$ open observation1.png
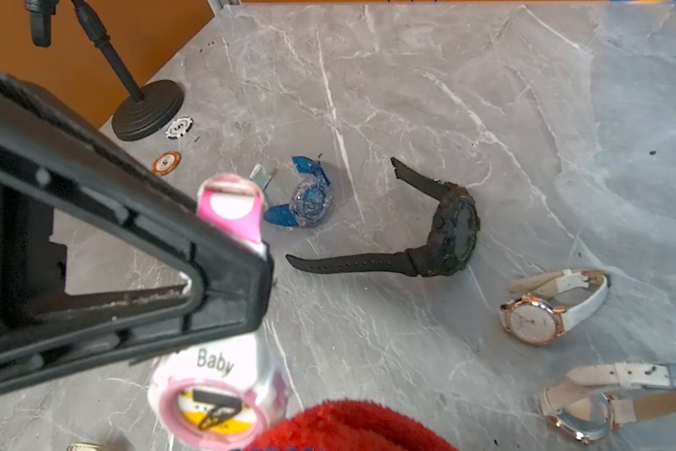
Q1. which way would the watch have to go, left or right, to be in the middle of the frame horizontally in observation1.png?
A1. left

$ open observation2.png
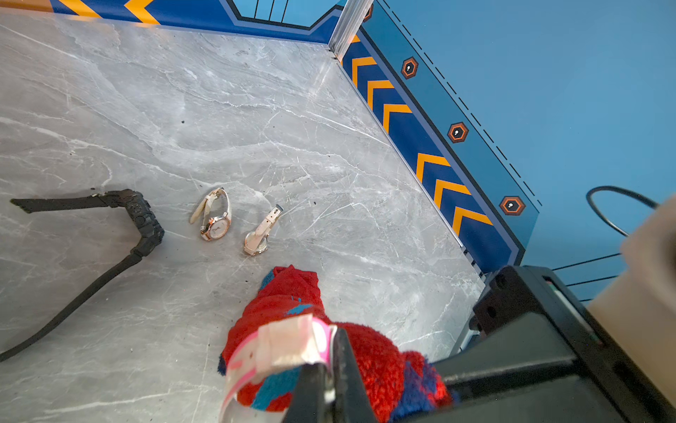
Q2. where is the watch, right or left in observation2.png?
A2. left

